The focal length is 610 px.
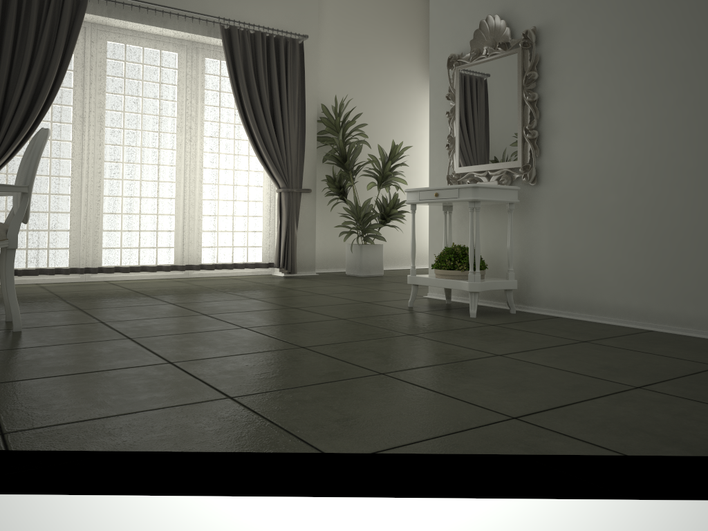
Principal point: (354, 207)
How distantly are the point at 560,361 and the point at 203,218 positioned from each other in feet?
14.7

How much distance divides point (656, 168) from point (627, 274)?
0.61 m

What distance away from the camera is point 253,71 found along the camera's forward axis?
6.32 metres

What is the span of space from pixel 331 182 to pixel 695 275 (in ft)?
14.5

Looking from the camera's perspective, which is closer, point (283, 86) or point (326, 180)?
point (283, 86)

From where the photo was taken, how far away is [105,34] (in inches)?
224

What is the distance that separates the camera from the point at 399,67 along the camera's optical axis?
8.12 m

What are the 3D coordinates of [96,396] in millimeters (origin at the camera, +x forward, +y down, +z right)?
(1892, 585, -798)

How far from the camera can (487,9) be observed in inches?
170

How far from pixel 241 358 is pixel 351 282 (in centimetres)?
358

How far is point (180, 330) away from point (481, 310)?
192cm

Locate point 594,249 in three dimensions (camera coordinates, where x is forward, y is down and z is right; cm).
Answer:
(357, 24, 141)

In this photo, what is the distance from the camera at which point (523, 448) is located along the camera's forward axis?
1.47m

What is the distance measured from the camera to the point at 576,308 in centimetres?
366

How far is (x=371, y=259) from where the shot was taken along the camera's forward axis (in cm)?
682

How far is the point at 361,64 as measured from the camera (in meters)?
7.77

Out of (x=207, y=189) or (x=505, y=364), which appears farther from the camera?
(x=207, y=189)

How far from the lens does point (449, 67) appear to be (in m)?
4.56

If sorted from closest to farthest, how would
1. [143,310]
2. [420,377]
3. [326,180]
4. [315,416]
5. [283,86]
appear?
[315,416] < [420,377] < [143,310] < [283,86] < [326,180]

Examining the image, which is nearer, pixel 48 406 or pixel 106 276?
pixel 48 406

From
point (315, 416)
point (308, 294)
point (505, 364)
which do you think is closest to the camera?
point (315, 416)

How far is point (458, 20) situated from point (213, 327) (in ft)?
9.42

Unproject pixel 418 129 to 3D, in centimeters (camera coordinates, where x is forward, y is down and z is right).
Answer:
(828, -106, 88)
